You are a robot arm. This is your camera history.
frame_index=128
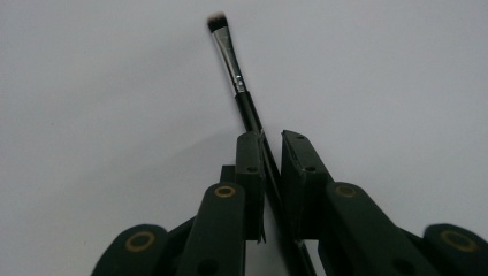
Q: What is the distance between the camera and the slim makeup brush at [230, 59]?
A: About 132 mm
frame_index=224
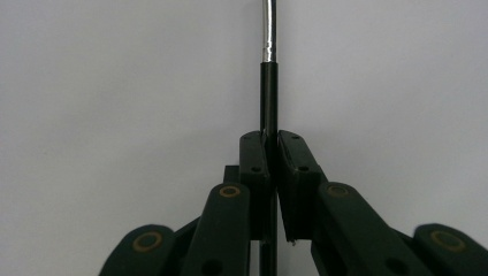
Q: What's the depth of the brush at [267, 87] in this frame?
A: About 92 mm
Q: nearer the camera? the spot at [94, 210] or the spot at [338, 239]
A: The spot at [338, 239]
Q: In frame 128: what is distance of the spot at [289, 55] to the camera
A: About 135 mm
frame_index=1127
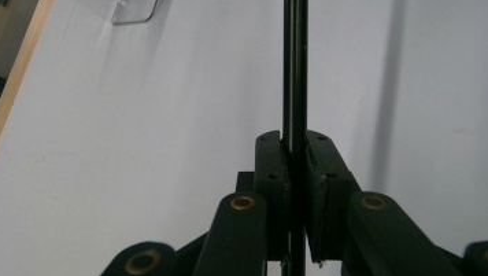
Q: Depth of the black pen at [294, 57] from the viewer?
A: About 81 mm
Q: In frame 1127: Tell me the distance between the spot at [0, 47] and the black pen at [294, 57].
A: About 2332 mm
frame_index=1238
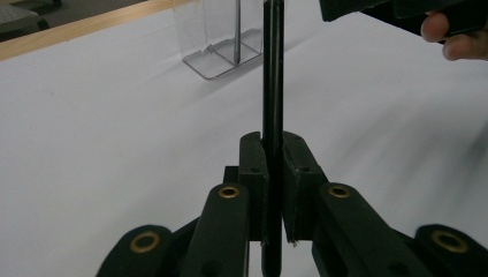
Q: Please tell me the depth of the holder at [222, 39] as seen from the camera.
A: About 265 mm
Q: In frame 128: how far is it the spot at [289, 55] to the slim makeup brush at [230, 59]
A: About 32 mm
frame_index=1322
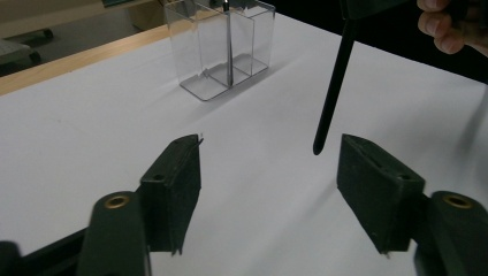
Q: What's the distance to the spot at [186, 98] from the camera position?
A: About 320 mm
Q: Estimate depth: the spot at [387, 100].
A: About 323 mm
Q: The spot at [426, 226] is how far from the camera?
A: About 64 mm
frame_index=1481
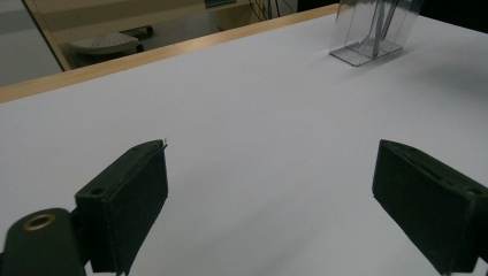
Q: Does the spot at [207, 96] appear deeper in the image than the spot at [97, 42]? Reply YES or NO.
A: NO
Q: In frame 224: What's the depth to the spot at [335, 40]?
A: About 126 mm
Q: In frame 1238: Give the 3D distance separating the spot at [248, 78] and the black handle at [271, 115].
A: About 222 mm
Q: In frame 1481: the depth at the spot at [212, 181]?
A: About 228 mm
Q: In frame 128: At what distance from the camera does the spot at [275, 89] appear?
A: About 128 mm
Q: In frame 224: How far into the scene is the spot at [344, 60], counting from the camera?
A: About 125 mm
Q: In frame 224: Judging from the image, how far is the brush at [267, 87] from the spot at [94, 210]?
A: About 104 mm
